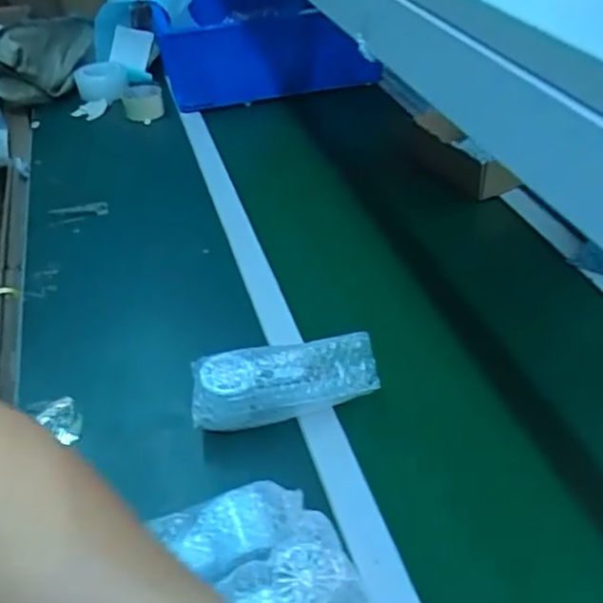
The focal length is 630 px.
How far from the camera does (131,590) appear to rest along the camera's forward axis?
25.6cm

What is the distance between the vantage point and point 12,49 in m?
1.235

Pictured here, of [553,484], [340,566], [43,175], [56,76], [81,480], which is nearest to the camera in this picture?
[81,480]

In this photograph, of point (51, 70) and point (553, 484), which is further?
point (51, 70)

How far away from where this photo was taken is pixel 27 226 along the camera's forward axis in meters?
1.028

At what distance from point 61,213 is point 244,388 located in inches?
21.76

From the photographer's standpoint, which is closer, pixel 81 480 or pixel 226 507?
pixel 81 480

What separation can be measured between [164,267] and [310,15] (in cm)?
52.9

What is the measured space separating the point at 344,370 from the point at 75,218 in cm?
56.9

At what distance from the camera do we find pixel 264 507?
1.747ft

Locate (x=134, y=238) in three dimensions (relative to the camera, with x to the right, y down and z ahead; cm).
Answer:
(-26.3, -10.0, 99.9)

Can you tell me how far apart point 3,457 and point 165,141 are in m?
0.980

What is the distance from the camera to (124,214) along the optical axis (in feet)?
3.422

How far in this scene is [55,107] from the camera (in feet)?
4.340

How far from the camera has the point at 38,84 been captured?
1292 millimetres

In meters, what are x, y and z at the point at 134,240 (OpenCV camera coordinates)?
(-0.263, -0.097, 0.998)

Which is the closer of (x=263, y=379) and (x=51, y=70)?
(x=263, y=379)

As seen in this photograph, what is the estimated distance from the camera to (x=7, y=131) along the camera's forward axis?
1.323 meters

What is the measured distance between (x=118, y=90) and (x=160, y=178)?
361mm

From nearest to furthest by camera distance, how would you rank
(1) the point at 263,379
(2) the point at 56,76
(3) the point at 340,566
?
(3) the point at 340,566, (1) the point at 263,379, (2) the point at 56,76

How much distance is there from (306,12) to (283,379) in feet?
2.468

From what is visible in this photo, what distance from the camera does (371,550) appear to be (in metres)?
0.588

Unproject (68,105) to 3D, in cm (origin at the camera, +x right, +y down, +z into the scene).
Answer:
(-48.9, -41.1, 132.6)
